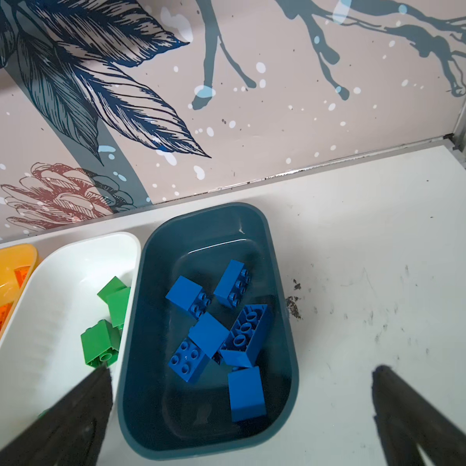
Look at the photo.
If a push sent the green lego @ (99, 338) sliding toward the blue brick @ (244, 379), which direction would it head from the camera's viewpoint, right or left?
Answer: right
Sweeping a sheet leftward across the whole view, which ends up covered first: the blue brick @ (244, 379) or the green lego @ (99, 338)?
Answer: the blue brick
